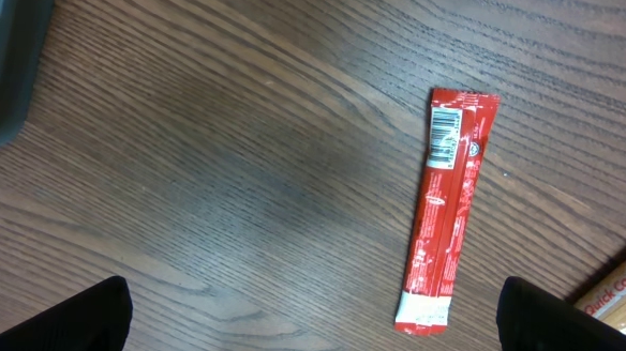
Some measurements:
- Determine whether the spot at 614,324 is located at a distance greater than 9.5 centimetres from the camera.
- yes
- Please report the distance between the lens and the slim red sachet near 444,211.
- 20.4 centimetres
- Quick check: how far is the spot at 35,148 from the slim red sachet near 444,211?
- 24.9 centimetres
- Of the spot at 372,288 and the spot at 571,59, which one is farther from the camera?
- the spot at 372,288
- For this image, determine the depth of the spot at 390,172.
- 20.5 centimetres
